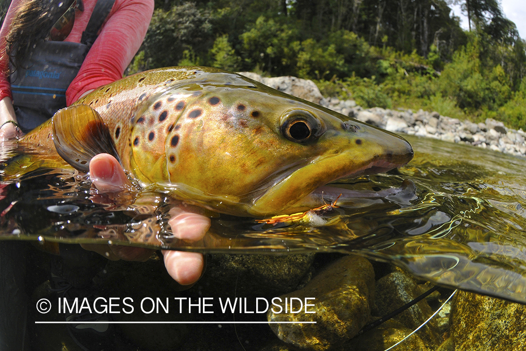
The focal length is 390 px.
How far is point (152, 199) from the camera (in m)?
0.262
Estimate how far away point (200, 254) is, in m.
0.248
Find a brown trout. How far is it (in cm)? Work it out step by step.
Pixel: (215, 139)
Opposite edges: (29, 133), (408, 158)
Size in pixels = √((408 − 29)² + (158 − 133)²) = 380 px
Actual size ≈ 24.8 cm
Distance from the camera = focal length × actual size / size in pixels = 390 × 24.8 / 380 = 25.5 cm
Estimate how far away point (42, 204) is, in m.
0.254
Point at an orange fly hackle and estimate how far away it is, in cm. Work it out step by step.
Pixel: (299, 215)
Opposite edges: (255, 221), (339, 206)
Size in pixels = √((339 − 255)² + (221 − 206)²) = 85 px
Actual size ≈ 5.5 cm
Distance from the camera = focal length × actual size / size in pixels = 390 × 5.5 / 85 = 25.2 cm
